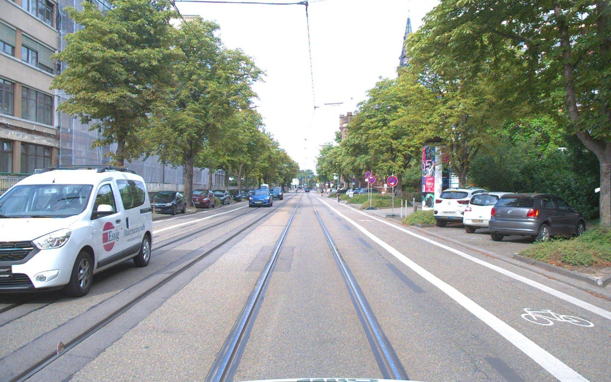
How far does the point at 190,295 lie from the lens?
23.9 feet

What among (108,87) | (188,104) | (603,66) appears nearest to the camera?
(603,66)

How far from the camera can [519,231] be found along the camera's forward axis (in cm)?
1513

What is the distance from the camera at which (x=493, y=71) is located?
56.9 feet

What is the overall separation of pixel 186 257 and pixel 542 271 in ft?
24.4

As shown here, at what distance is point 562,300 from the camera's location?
747 cm

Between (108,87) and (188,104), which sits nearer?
(108,87)

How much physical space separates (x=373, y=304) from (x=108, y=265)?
4187 mm

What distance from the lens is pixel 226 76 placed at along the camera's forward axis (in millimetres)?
34951

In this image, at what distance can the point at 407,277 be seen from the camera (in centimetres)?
914

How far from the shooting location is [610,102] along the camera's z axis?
12.4 meters

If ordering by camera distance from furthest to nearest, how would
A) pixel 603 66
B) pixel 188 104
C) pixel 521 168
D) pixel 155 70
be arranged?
pixel 188 104 > pixel 521 168 > pixel 155 70 > pixel 603 66

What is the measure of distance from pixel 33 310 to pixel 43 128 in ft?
134

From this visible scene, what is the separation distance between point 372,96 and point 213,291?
3883 cm

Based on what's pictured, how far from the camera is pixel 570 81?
1695cm

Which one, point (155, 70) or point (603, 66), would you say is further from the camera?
point (155, 70)

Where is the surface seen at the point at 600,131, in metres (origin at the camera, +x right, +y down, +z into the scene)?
(7.47, -1.39, 13.26)

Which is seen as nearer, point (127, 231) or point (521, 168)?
point (127, 231)

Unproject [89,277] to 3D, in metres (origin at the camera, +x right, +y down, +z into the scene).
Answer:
(-3.23, 1.26, 7.52)

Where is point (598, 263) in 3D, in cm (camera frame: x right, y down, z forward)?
(589, 147, 1051)

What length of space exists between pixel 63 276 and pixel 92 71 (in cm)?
1608

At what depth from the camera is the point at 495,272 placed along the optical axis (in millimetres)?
9922

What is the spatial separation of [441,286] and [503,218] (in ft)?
26.9
